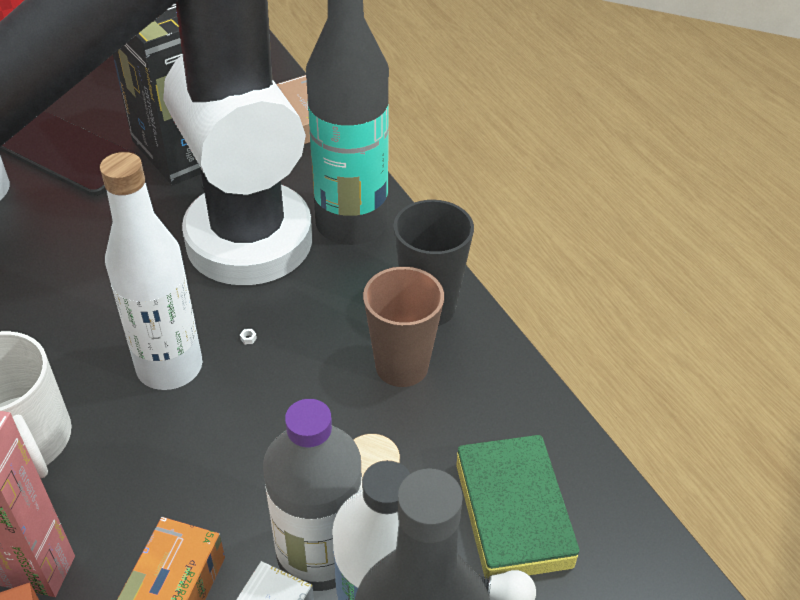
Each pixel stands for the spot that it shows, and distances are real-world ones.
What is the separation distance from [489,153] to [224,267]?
174.0 cm

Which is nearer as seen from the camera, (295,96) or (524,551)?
(524,551)

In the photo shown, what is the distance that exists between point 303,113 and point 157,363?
1.281 feet

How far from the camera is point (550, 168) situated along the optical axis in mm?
2566

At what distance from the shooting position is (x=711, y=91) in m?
2.814

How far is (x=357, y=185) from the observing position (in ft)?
3.139

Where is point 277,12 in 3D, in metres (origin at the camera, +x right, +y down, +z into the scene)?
(-0.381, -0.894, 3.073)

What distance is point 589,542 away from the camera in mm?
782

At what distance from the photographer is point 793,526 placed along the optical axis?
1.849 metres

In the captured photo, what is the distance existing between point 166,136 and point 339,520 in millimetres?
542

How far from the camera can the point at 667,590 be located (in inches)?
29.72

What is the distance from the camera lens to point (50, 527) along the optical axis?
28.19 inches

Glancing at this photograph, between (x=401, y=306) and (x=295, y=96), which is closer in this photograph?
(x=401, y=306)

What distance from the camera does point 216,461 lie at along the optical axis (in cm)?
83.0

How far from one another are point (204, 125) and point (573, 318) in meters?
1.484

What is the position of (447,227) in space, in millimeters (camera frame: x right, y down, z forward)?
(44, -67, 914)

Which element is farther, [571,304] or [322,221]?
[571,304]

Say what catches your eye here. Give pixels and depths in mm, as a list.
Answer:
- mug (39, 404): 783 mm
- cup (399, 340): 829 mm
